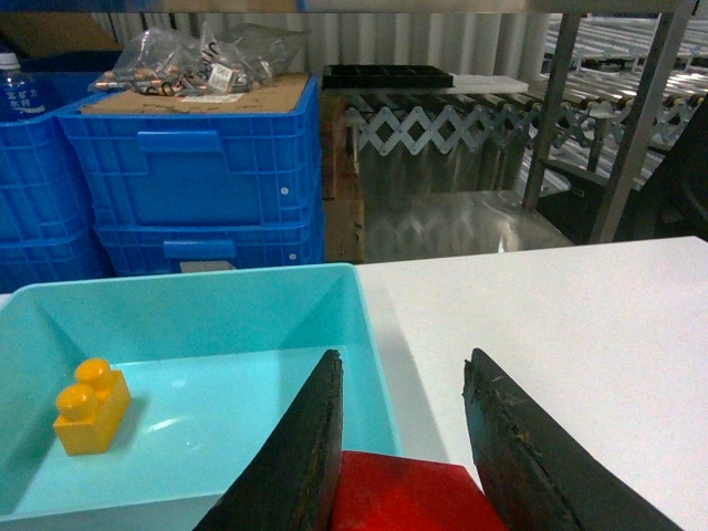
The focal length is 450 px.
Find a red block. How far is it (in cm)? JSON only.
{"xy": [404, 496], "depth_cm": 7.7}
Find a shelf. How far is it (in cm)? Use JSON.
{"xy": [550, 111], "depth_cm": 130.7}
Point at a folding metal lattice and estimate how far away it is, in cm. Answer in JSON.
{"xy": [443, 123], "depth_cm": 153.3}
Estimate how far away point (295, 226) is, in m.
0.655
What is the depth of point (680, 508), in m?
0.345
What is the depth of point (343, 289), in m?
0.453
